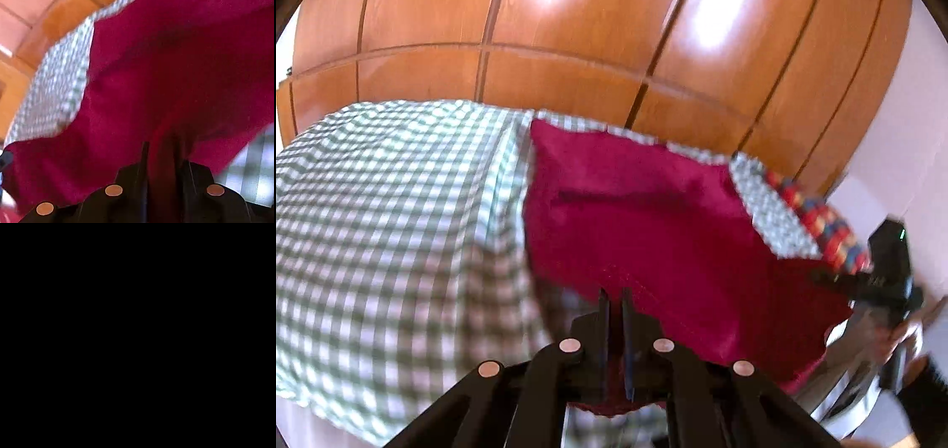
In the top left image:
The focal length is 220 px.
1. I need to know which is nearer the camera, the point at (41,212) or the point at (54,34).
point at (41,212)
2. How far is the point at (269,158) from me, looking through this camera? (Unit: centimetres) Leave out the unit.
15.6
3. How far is the point at (266,190) from where the picture was taken? (Unit: centimetres) Leave out the unit.
14.7
4. Estimate the camera's range to the point at (265,38). (Unit: centimetres) Leave out the unit.
18.4
5. What's the depth to the point at (144,176)? (Unit: centimetres) Leave out the unit.
9.1
6. depth from camera for the point at (43,120)
(Unit: centimetres) Leave out the unit.
62.3
